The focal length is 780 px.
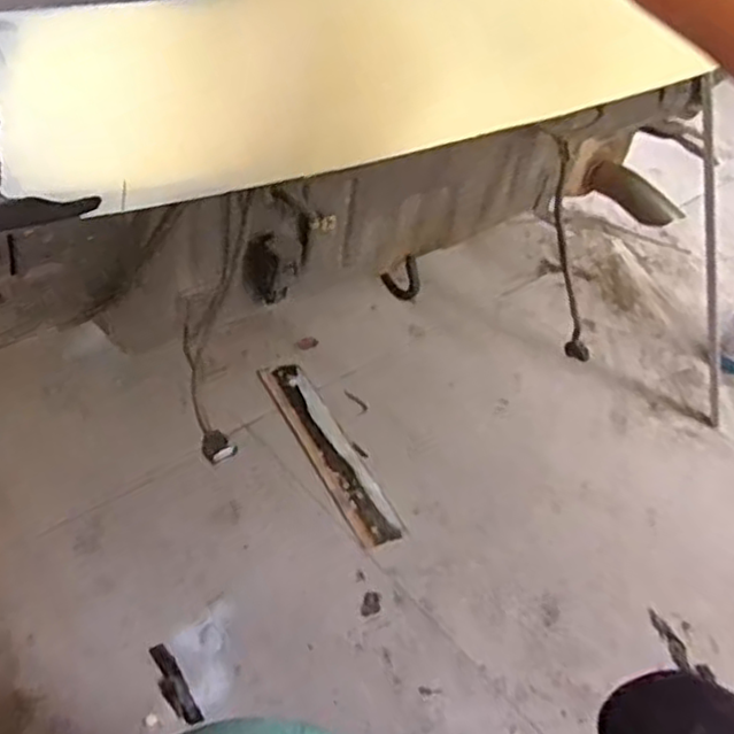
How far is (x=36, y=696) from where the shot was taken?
801 mm

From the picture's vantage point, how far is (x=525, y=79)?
0.475 metres

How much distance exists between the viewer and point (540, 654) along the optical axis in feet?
3.193

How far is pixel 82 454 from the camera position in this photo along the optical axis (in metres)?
1.032

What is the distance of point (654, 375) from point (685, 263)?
0.380 metres

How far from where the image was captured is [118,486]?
1.005m

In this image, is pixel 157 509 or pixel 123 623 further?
pixel 157 509

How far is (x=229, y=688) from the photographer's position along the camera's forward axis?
861mm

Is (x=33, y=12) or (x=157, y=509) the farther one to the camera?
(x=157, y=509)

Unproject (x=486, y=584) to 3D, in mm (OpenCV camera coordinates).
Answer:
(127, 244, 1025)

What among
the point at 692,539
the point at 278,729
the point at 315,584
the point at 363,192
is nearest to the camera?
the point at 278,729

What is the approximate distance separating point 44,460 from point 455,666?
1.805ft

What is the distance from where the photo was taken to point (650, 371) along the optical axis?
1.387 metres

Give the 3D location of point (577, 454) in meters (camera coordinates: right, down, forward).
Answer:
(0.280, 0.108, 1.210)

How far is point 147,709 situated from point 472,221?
23.96 inches

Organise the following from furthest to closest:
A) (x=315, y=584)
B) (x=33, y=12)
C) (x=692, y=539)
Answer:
(x=692, y=539)
(x=315, y=584)
(x=33, y=12)

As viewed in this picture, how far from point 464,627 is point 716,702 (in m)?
0.380

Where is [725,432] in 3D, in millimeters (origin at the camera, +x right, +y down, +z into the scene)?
(507, 78, 1295)

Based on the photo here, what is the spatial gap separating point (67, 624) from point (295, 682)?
250 millimetres

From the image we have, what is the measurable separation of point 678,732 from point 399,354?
74.6cm

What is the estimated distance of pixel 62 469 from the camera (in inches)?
39.68

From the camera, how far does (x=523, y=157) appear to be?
884mm

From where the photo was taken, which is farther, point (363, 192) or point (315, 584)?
point (315, 584)
